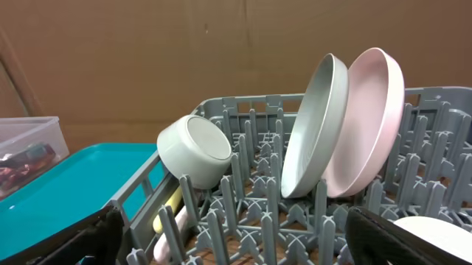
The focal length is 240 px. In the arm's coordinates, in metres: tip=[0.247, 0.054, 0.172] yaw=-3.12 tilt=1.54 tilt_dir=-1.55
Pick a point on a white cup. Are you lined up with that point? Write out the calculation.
White cup: at (194, 146)
Going straight down, the gripper lands: below the image
Offset right in the image ≈ -0.063 m
Offset up in the image ≈ 0.203 m
Image right, in the arm's axes = (cos(yaw), sin(yaw)) = (cos(-3.12), sin(-3.12)) = (-1.000, -0.022)
Image up, in the arm's axes = (-sin(yaw), cos(yaw)) = (0.022, -1.000)
Move = offset right × image right + offset up × image up = -0.063 × (-1.000, -0.022) + 0.203 × (0.022, -1.000) = (0.067, -0.202) m
Goal = tip + move = (0.247, 0.054) + (0.067, -0.202) = (0.314, -0.148) m
Distance to move = √(0.067² + (-0.202)²) = 0.213 m
Lined up (within 0.02 m)? 0.213 ≥ 0.02, so no
